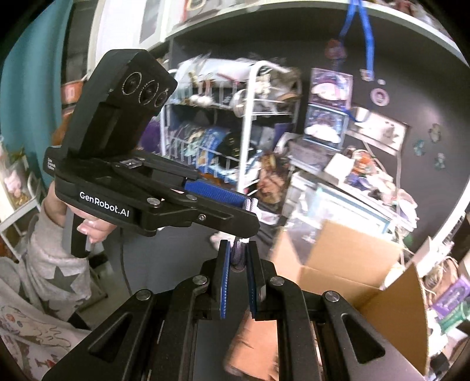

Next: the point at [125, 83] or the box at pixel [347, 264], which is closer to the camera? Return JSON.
{"answer": "point at [125, 83]"}

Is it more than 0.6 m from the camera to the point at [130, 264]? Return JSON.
{"answer": false}

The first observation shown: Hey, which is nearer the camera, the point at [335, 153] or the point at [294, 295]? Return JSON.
{"answer": "point at [294, 295]"}

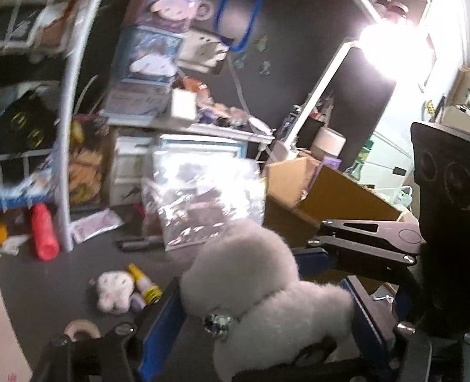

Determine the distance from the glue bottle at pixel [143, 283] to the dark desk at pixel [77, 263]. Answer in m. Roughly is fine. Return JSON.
{"answer_m": 0.10}

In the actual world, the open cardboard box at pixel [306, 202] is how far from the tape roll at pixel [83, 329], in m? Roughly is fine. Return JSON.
{"answer_m": 0.37}

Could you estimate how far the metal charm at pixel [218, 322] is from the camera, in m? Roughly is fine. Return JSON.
{"answer_m": 0.09}

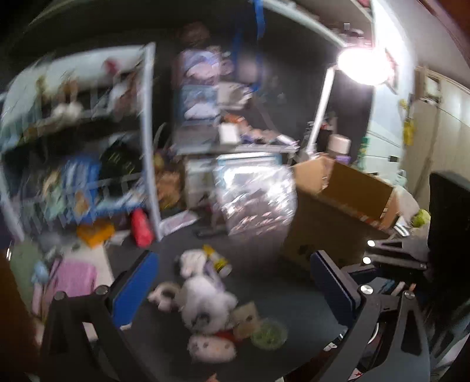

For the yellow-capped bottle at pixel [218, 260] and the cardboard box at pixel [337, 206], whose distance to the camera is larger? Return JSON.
{"answer": "yellow-capped bottle"}

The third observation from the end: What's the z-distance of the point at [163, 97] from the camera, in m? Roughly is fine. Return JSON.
{"answer_m": 0.13}

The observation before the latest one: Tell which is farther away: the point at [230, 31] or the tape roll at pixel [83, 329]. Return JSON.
{"answer": "point at [230, 31]"}

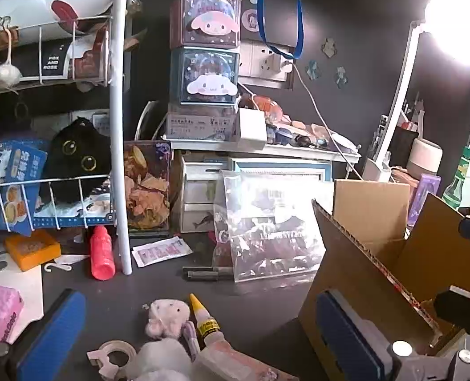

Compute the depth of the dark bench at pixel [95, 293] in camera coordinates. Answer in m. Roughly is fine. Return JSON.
{"answer_m": 0.30}

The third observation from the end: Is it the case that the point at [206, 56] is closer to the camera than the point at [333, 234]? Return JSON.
{"answer": false}

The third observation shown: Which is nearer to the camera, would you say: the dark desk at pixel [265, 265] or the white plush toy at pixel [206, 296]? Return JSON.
{"answer": "white plush toy"}

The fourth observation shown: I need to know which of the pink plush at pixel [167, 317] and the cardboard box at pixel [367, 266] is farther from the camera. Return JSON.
{"answer": "pink plush"}

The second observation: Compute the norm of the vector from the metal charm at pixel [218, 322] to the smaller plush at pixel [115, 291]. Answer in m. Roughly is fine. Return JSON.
{"answer_m": 0.21}

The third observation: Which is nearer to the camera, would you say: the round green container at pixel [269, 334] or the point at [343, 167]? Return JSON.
{"answer": "round green container at pixel [269, 334]"}

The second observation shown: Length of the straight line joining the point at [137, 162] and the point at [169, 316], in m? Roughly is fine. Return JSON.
{"answer_m": 0.34}

